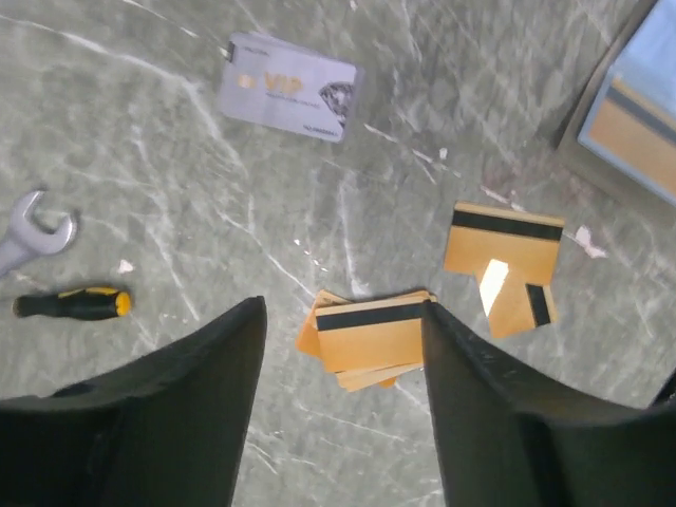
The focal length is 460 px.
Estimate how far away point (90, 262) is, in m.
0.354
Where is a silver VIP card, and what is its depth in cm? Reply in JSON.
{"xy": [288, 90], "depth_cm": 32.4}
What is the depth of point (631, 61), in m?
0.318
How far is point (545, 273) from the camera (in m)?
0.355
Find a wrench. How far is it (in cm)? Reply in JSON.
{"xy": [27, 243], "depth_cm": 34.5}
